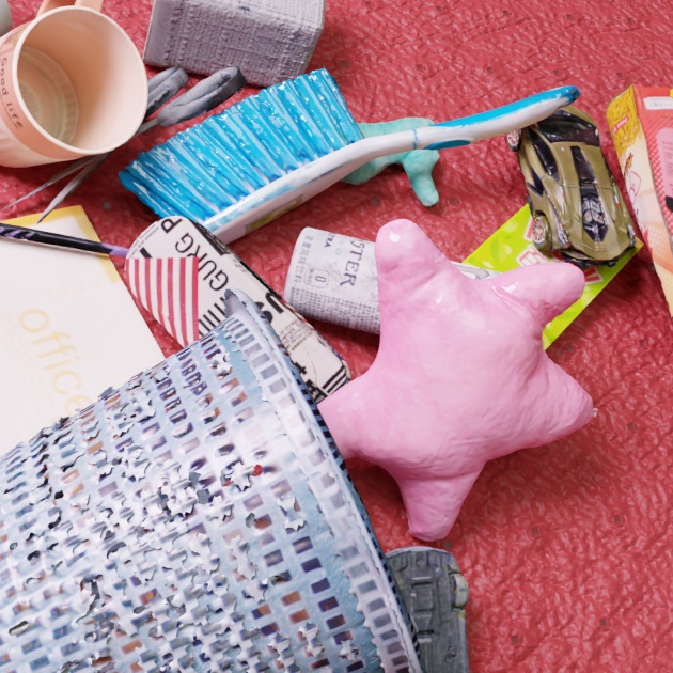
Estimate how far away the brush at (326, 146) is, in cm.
67.3
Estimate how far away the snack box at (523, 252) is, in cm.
71.5
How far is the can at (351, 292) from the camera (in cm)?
63.5
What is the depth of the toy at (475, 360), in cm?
58.1
